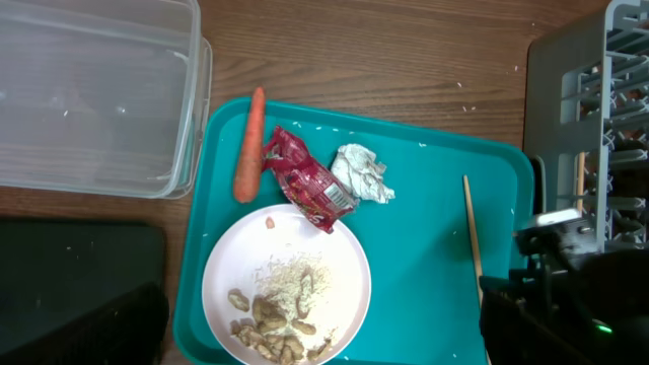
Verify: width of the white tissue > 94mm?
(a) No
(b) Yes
a
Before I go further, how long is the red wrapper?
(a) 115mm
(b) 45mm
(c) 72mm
a
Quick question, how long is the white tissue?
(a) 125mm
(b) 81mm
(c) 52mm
b
